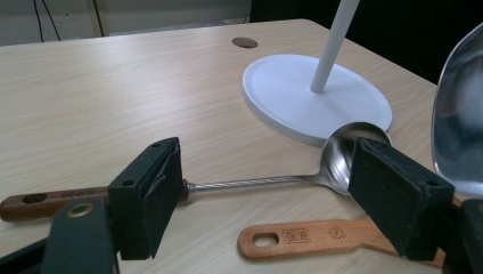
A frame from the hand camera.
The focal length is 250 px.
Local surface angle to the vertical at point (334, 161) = 42 deg
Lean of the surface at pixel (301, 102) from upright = 89 deg
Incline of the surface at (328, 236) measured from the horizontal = 1 deg
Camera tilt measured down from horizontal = 43 deg
